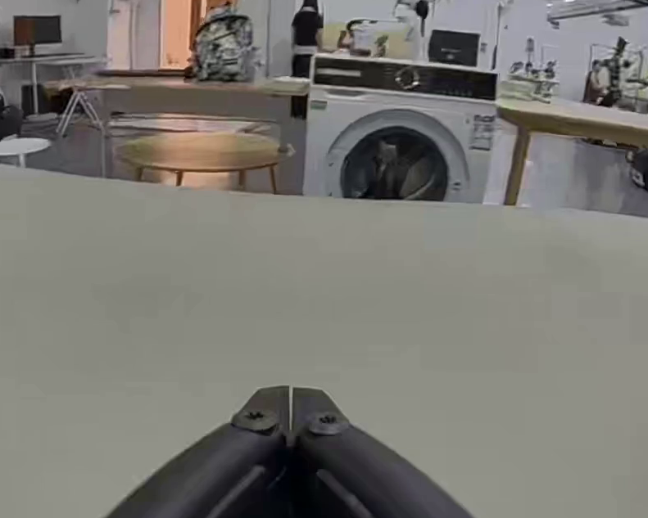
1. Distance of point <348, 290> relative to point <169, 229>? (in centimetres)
33.0 cm
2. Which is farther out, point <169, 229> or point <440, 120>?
point <440, 120>
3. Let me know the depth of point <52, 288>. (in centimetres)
52.1 cm
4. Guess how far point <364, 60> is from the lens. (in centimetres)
129.6 cm
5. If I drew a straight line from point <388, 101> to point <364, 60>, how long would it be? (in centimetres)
14.4 cm
